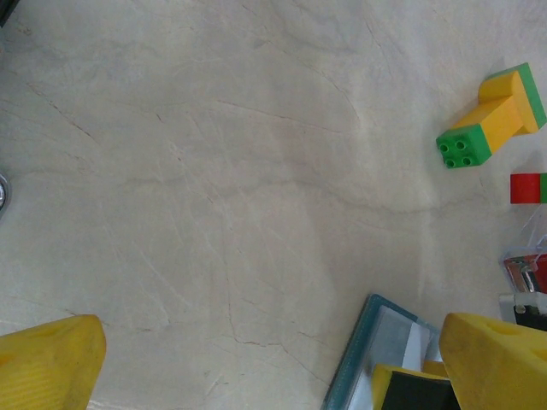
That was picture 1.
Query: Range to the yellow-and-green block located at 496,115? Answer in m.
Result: 0.296
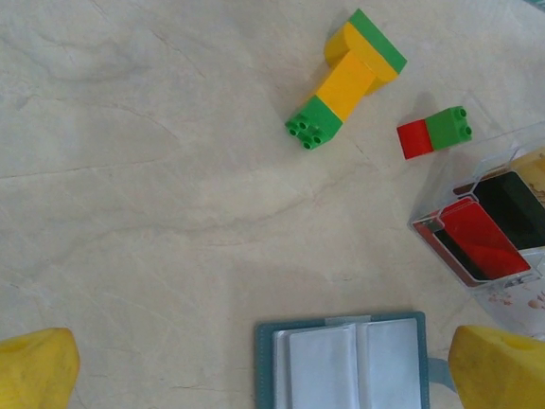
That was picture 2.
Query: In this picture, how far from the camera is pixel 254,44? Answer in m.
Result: 0.306
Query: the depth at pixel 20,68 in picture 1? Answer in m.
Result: 0.175
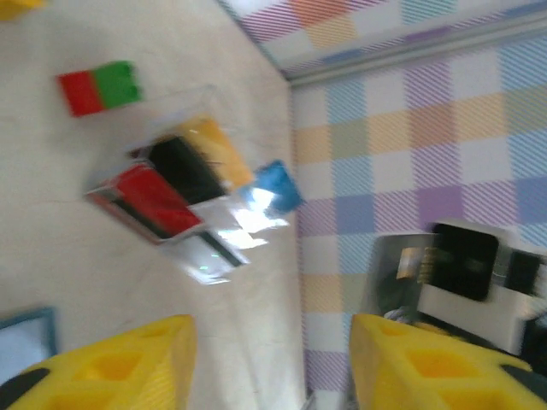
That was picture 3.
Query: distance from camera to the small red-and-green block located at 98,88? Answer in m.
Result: 0.263
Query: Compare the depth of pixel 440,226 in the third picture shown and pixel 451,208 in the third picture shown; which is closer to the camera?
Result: pixel 440,226 in the third picture shown
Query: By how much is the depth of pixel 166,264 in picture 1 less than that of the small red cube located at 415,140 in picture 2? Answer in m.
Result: 0.142
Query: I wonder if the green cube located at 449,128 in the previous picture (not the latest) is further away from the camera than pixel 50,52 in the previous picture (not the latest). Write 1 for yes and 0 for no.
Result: 1
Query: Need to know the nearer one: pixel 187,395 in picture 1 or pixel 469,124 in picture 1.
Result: pixel 187,395 in picture 1
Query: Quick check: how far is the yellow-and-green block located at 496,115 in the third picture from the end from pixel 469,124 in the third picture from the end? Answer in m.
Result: 0.025
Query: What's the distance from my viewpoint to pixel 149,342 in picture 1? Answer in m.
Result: 0.203
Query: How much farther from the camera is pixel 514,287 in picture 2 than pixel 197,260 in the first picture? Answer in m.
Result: 0.130
